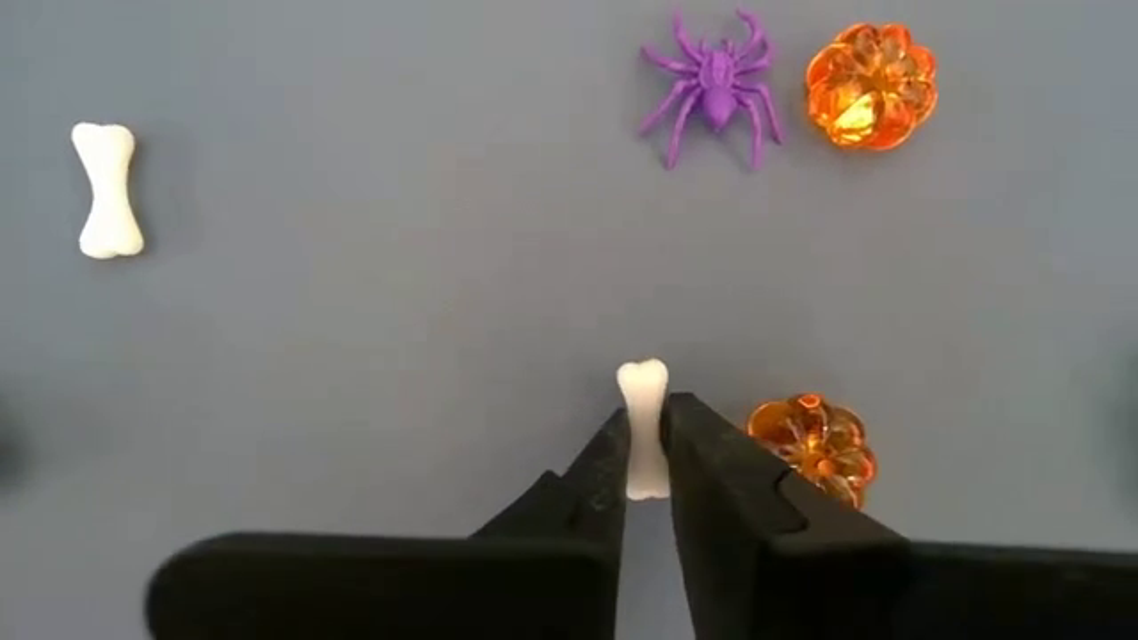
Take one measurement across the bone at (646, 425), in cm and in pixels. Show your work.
Physical span ~ 2.3 cm
Edges: (641, 362), (652, 498)
Span in the image = sqrt((652 - 641)**2 + (498 - 362)**2) = 136 px
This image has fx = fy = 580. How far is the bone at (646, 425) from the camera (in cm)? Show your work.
Distance = focal length * physical span / span in the image = 580 * 2.3 / 136 = 9.8 cm
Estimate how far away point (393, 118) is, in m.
0.101
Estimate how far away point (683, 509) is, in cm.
8.5
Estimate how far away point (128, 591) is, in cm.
9.6
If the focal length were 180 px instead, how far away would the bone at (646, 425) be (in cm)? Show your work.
Distance = focal length * physical span / span in the image = 180 * 2.3 / 136 = 3.0 cm
